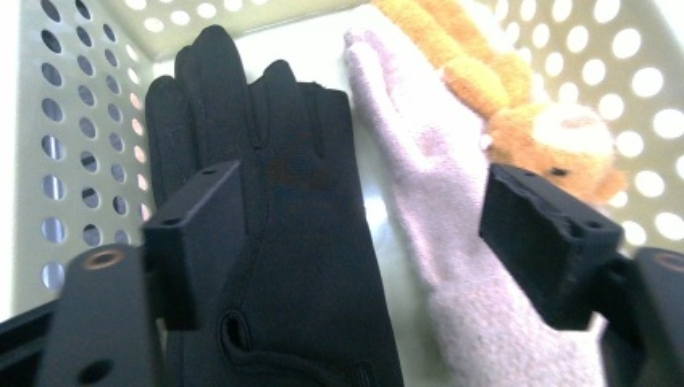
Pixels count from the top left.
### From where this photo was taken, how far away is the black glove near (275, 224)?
5.7 inches

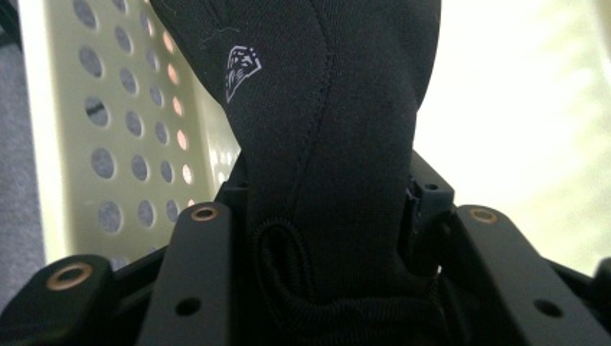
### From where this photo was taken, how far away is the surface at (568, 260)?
5.2 inches

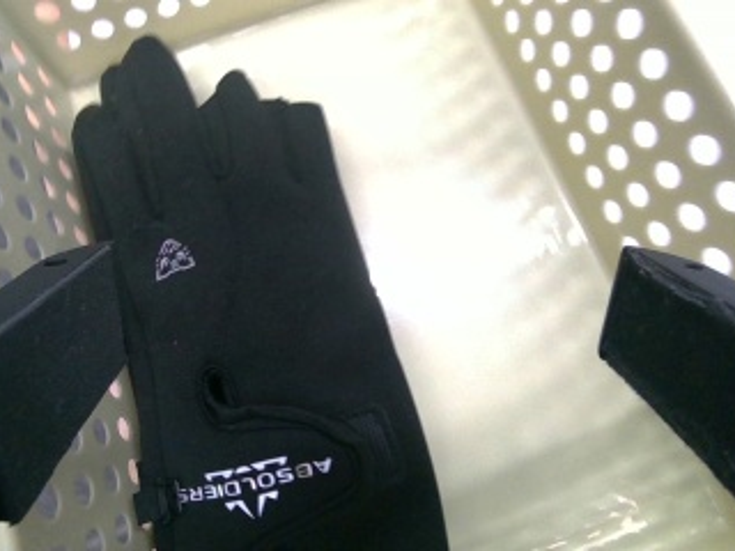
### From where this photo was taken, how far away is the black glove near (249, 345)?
6.4 inches

